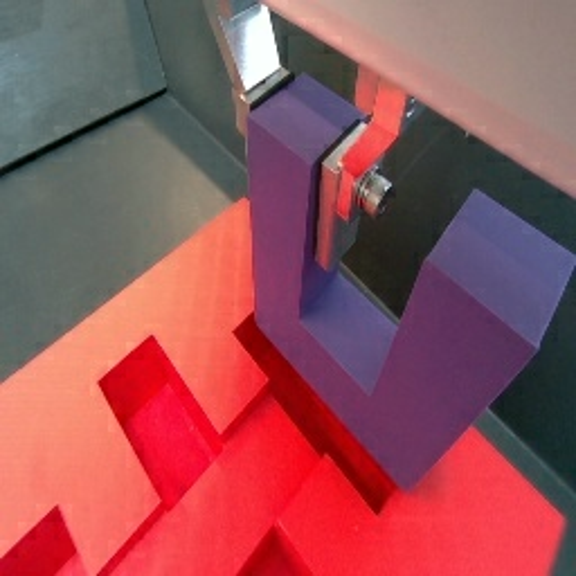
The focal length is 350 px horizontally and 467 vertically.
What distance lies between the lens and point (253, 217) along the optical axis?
0.491ft

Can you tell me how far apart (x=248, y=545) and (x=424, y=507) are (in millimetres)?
83

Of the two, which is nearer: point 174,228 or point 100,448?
point 100,448

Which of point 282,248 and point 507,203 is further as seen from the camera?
point 507,203

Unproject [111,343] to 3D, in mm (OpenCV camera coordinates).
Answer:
(-95, 23, 196)

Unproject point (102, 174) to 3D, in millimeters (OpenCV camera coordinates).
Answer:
(-176, -83, 342)

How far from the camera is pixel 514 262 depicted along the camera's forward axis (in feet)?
0.310

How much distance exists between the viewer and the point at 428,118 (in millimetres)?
229

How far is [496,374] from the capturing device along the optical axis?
94 millimetres

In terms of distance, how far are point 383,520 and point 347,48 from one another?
150 millimetres

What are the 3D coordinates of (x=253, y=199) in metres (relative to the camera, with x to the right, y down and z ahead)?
(-0.012, -0.027, 0.143)

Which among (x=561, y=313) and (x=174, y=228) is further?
(x=174, y=228)

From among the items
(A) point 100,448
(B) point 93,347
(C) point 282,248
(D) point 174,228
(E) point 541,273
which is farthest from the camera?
(D) point 174,228

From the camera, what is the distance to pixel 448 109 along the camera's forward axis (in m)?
0.066

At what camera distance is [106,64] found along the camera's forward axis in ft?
1.251

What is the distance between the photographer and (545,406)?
0.222m

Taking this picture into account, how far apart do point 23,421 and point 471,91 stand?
0.687ft

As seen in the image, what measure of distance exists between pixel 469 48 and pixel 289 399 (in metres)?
0.176

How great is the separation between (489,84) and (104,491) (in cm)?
18.1

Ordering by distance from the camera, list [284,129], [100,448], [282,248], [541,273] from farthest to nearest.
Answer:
[100,448]
[282,248]
[284,129]
[541,273]

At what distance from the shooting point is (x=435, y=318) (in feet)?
0.333

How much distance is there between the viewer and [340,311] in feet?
0.549

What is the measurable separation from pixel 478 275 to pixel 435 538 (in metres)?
0.111
